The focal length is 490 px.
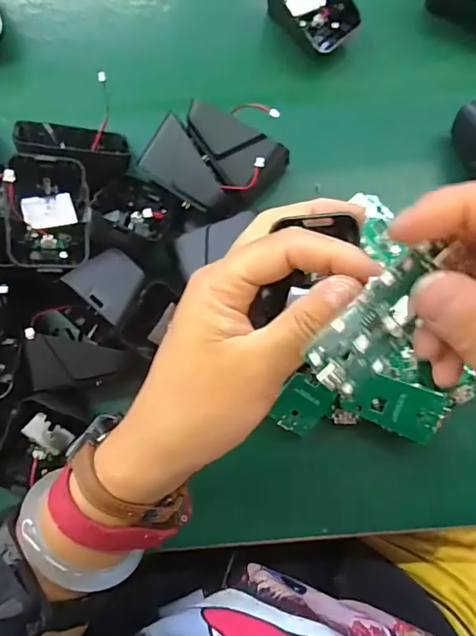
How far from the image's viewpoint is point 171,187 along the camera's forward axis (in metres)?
0.307

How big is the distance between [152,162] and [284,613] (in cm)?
26.4

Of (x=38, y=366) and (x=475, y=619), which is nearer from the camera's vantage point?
(x=38, y=366)

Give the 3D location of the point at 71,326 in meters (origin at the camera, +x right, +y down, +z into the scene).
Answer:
(-0.112, 0.006, 0.328)

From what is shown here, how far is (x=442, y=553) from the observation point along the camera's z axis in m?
0.439

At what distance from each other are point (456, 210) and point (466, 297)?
1.11 inches

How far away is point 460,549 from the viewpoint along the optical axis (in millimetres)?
448

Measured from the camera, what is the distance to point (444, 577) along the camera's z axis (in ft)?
1.427

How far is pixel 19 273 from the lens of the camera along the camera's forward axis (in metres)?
0.302

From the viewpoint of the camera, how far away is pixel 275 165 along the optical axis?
1.016 ft

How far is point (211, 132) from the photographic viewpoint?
310 mm

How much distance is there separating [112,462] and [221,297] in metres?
0.085

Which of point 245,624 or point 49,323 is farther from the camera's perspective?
point 49,323

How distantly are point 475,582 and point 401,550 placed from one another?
87 millimetres

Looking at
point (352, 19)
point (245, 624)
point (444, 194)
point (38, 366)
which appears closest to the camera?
point (444, 194)

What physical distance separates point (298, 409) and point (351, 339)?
15.0cm

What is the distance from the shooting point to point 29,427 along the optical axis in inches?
11.81

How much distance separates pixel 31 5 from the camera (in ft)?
1.241

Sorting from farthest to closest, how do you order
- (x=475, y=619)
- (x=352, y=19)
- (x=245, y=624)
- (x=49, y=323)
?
(x=475, y=619), (x=352, y=19), (x=49, y=323), (x=245, y=624)

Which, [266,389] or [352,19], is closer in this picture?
[266,389]

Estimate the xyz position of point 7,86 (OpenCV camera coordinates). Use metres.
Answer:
(-0.179, -0.178, 0.389)

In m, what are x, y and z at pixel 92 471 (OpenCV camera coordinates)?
(-0.064, 0.067, 0.209)

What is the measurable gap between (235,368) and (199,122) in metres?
0.189
